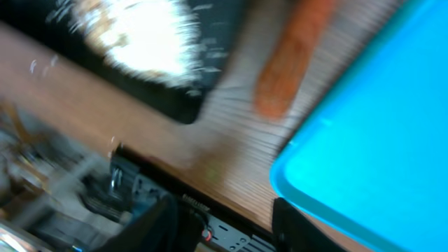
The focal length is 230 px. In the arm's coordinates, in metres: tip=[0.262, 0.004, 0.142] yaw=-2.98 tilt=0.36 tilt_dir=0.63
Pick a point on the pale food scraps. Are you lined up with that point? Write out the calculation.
Pale food scraps: at (140, 31)
Going straight down, the gripper lands at: (276, 74)
Gap right in the picture ≈ -0.133 m
Gap up in the picture ≈ 0.031 m
Picture right, in the arm's axes = (cos(yaw), sin(yaw)) = (cos(-2.98), sin(-2.98)) = (-0.987, -0.161)
Picture up, in the arm's axes = (-sin(yaw), cos(yaw)) = (0.161, -0.987)
Move = gap right × picture right + gap up × picture up = -0.133 × (-0.987, -0.161) + 0.031 × (0.161, -0.987) = (0.136, -0.009) m
Goal = tip + move = (0.262, 0.004) + (0.136, -0.009) = (0.398, -0.005) m
Distance to move = √(0.136² + (-0.009)²) = 0.136 m
Lined up (within 0.02 m)? 0.136 ≥ 0.02, so no
